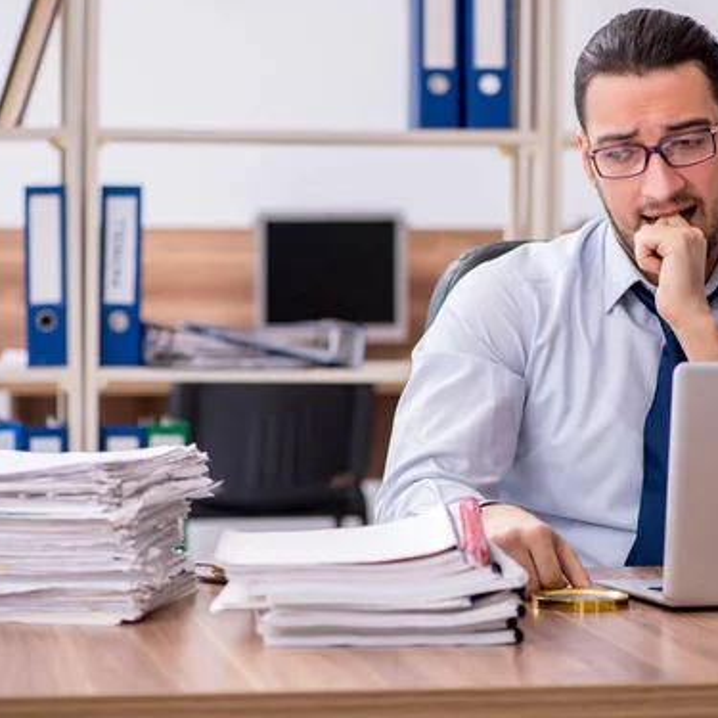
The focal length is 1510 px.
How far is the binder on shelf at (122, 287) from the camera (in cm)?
295.1
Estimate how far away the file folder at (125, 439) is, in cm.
300.6
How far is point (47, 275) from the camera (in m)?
2.914
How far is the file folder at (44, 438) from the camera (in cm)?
293.9
